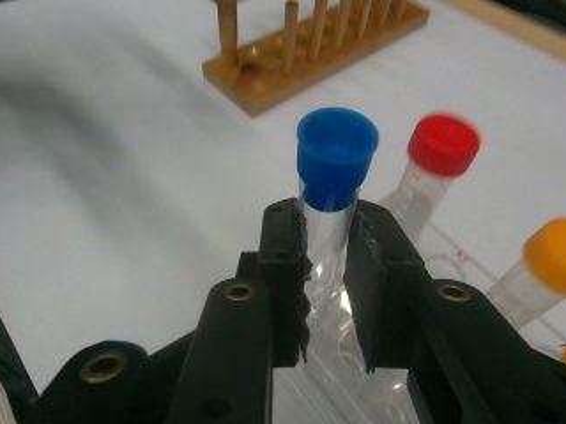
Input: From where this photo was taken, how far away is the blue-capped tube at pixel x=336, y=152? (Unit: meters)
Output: About 0.068 meters.
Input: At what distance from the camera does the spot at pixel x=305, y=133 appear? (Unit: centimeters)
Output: Estimated at 6.6 centimeters.
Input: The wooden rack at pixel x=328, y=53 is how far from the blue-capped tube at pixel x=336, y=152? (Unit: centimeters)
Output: approx 29.7 centimeters
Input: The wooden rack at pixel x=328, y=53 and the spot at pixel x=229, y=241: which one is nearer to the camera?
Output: That's the spot at pixel x=229, y=241.
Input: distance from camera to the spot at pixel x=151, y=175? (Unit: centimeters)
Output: The depth is 26.7 centimeters.
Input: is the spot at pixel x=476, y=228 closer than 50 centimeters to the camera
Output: Yes
